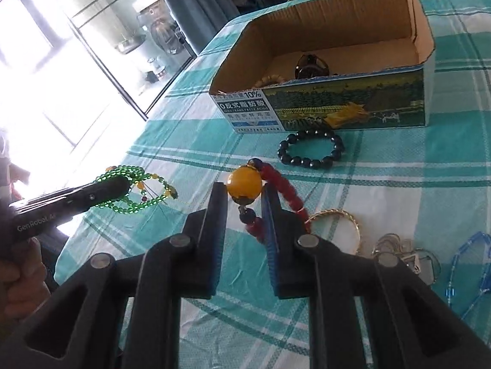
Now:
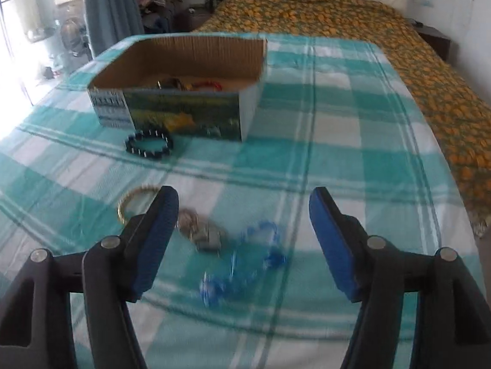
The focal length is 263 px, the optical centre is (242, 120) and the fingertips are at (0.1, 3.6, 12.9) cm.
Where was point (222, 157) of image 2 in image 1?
[408, 151]
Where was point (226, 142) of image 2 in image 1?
[408, 129]
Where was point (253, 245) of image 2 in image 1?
[468, 268]
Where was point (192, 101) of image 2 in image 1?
[362, 85]
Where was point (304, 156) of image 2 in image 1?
out of view
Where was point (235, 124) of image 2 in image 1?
[419, 105]
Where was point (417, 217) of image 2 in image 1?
out of view
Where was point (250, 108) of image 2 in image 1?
[431, 80]
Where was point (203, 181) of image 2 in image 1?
[396, 189]
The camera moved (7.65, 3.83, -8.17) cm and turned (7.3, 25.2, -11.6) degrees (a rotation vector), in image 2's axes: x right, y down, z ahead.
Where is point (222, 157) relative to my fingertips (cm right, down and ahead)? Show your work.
Match in image 1: (408, 151)
Lens distortion: too large to triangulate
Estimated depth ≈ 36.3 cm
Right of the camera = (x - centre x) · depth / focal length = (222 - 242) · 36.3 / 263 = -2.8 cm
Down from the camera = (y - centre y) · depth / focal length = (157 - 120) · 36.3 / 263 = 5.1 cm
Offset = (right, down, depth) - fingertips = (-2.8, 5.1, 36.3) - (0.1, 3.6, 12.9) = (-2.9, 1.5, 23.4) cm
Between the fingers? no
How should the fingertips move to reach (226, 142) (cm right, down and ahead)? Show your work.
Match in image 1: (408, 129)
Lens distortion: too large to triangulate
Estimated depth ≈ 38.7 cm
Right of the camera = (x - centre x) · depth / focal length = (226 - 242) · 38.7 / 263 = -2.4 cm
Down from the camera = (y - centre y) · depth / focal length = (142 - 120) · 38.7 / 263 = 3.2 cm
Offset = (right, down, depth) - fingertips = (-2.4, 3.2, 38.7) - (0.1, 3.6, 12.9) = (-2.5, -0.4, 25.8) cm
Between the fingers? no
